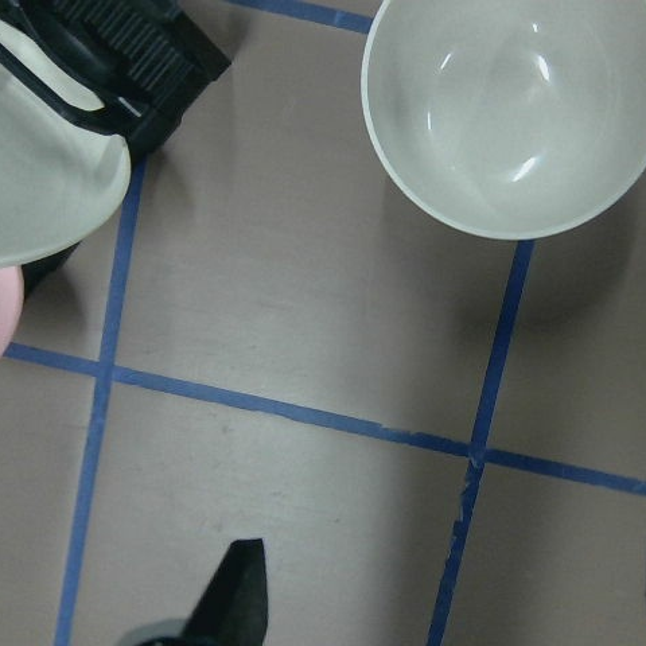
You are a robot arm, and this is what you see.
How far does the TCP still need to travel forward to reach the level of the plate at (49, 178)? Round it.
18cm
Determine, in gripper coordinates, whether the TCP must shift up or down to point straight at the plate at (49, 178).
up
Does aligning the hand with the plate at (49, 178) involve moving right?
no
